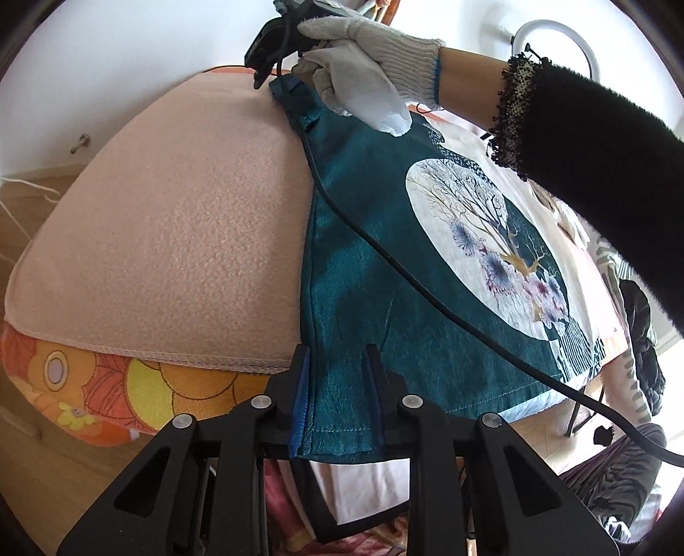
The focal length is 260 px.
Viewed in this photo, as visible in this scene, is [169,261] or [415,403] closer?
[415,403]

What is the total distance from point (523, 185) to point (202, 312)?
2.058 feet

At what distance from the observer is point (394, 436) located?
0.206ft

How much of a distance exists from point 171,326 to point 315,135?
222mm

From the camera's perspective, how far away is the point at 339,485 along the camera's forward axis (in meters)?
0.35

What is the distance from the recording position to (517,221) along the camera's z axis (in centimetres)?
31.2

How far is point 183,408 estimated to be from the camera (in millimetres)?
96

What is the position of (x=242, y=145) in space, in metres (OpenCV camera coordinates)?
(-0.089, -0.130, 0.209)

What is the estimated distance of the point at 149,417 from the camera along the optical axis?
0.09 metres

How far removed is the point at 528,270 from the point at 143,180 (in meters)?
0.39

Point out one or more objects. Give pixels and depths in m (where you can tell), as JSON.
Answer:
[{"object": "orange floral bedsheet", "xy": [106, 393]}, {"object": "pink fleece blanket", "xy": [170, 221], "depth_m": 0.144}, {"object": "teal garment", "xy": [375, 273], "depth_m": 0.165}, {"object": "black cable", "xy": [425, 293]}]

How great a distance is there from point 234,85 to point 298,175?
0.912 feet

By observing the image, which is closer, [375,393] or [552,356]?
[375,393]

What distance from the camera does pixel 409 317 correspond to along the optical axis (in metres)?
0.15

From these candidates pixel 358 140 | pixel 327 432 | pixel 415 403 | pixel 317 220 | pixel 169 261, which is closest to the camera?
pixel 415 403

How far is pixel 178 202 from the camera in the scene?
154mm

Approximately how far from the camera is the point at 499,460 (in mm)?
46

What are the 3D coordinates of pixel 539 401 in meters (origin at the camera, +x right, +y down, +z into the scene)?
(0.168, 0.097, 0.154)
